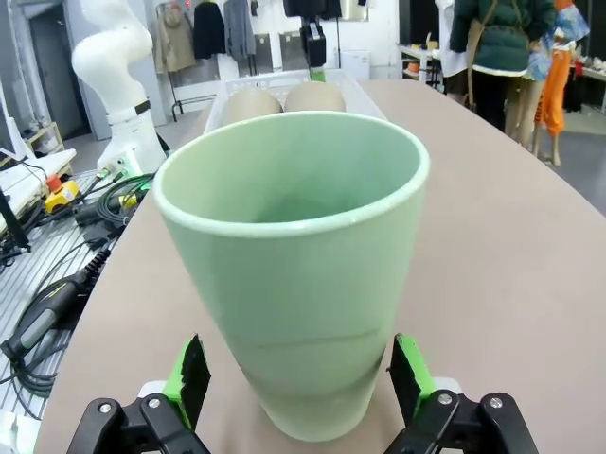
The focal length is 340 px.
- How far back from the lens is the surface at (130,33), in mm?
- about 617 mm
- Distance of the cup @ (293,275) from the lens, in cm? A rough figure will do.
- about 8 cm
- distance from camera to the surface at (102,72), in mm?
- about 581 mm
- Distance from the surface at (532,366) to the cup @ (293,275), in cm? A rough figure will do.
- about 22 cm
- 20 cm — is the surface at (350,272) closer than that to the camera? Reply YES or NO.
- YES
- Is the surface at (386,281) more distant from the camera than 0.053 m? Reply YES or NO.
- YES
